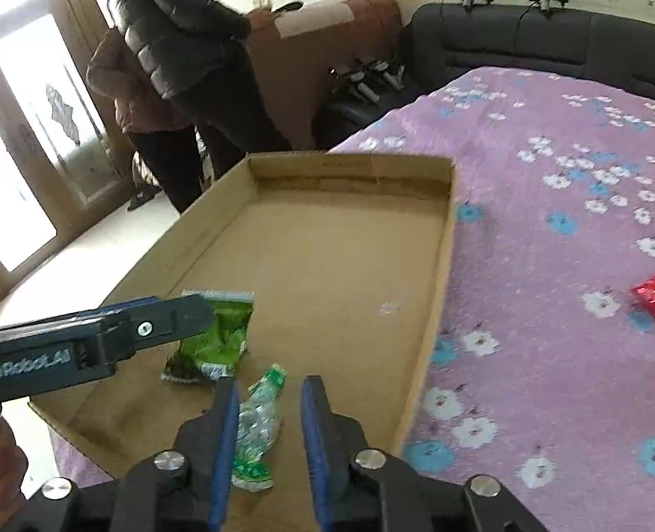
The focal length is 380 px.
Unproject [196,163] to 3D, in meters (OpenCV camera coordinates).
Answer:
(-0.588, -0.478, 1.603)

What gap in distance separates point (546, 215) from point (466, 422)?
195 millimetres

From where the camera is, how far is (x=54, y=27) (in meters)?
1.776

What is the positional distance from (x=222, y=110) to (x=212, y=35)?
271mm

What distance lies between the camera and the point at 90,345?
95mm

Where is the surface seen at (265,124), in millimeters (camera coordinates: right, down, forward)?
(-208, -508, 1256)

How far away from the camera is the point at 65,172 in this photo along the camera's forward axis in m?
2.273

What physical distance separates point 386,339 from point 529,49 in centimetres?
146.9

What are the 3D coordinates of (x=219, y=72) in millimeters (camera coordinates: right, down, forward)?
(-328, -637, 1071)

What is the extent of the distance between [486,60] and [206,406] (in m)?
1.583

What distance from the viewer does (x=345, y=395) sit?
190mm

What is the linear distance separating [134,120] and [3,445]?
1.446m

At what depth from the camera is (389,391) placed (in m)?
0.187

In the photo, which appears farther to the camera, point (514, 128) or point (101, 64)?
point (101, 64)

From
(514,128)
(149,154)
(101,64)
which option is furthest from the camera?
(149,154)

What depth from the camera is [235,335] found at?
0.206m

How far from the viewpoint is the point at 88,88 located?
85.80 inches

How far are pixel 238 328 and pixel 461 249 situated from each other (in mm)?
167

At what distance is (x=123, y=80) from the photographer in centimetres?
109.0

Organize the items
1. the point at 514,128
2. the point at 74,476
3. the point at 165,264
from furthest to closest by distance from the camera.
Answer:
the point at 514,128
the point at 165,264
the point at 74,476

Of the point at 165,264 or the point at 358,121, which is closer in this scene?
the point at 165,264

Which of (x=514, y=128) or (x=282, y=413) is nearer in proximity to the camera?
(x=282, y=413)

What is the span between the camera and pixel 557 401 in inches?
6.36
